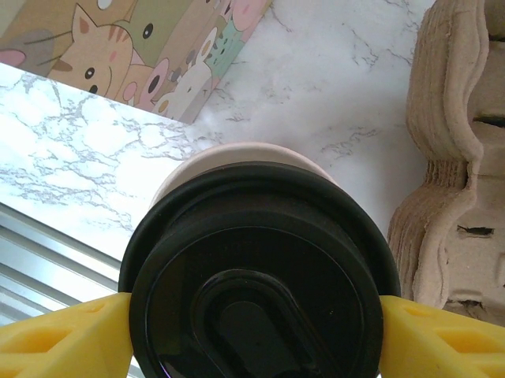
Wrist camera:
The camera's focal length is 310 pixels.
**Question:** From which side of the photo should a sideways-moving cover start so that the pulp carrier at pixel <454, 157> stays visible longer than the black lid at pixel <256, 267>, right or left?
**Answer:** Left.

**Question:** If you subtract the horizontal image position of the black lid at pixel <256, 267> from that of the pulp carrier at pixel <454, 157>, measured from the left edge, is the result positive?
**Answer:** Yes.

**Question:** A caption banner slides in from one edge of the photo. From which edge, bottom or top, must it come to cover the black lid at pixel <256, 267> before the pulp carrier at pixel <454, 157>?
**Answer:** Bottom.

